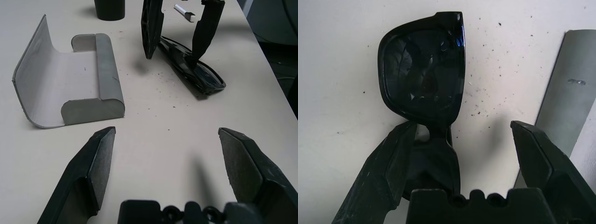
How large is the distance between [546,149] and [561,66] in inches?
3.26

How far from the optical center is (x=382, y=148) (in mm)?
89

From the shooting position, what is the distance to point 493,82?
0.434 ft

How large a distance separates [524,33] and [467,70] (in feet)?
0.153

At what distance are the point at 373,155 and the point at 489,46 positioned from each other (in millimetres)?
97

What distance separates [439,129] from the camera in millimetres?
118

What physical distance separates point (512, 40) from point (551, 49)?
0.034 m

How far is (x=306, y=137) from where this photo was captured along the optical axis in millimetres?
114

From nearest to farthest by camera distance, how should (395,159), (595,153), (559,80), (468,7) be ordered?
(395,159) < (468,7) < (559,80) < (595,153)

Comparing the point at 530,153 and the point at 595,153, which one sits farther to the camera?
the point at 595,153

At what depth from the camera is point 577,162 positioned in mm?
188

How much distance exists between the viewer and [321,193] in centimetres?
13.0

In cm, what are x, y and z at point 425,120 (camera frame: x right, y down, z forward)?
(-1.1, 0.6, 11.3)

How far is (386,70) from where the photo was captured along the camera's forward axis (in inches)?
4.23

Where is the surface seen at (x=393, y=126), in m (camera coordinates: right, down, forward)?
(-0.035, 0.010, 0.125)

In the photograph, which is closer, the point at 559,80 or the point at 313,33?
the point at 313,33

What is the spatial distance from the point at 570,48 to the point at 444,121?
10.6cm

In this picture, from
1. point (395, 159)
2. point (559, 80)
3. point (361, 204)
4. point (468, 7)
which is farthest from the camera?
point (559, 80)

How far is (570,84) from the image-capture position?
0.437ft

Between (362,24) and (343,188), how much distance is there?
11.3 centimetres

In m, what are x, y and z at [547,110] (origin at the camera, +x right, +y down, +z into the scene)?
(0.083, -0.001, 0.147)

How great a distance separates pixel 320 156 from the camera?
12.0 cm
